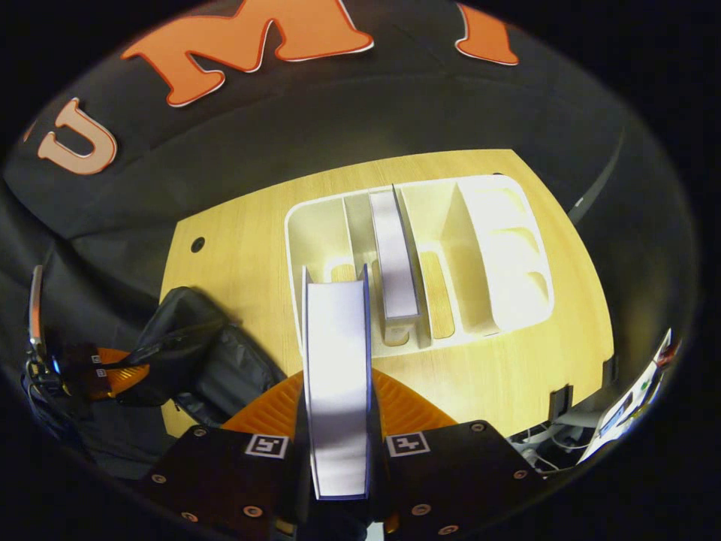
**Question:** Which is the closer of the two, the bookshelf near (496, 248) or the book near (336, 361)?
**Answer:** the book

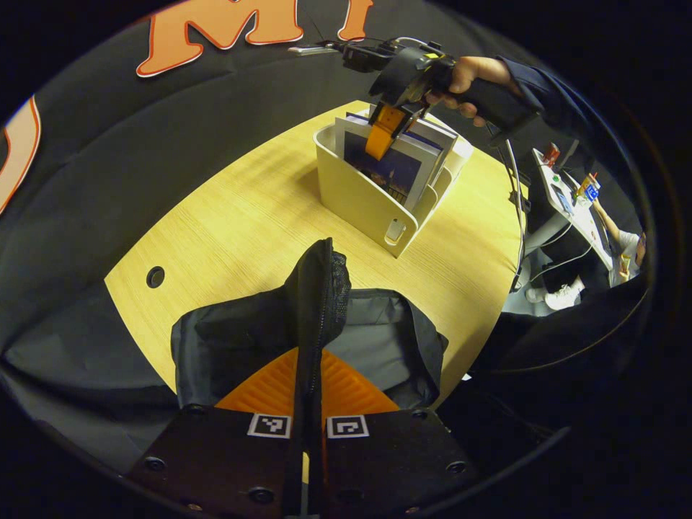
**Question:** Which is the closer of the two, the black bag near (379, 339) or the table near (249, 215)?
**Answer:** the black bag

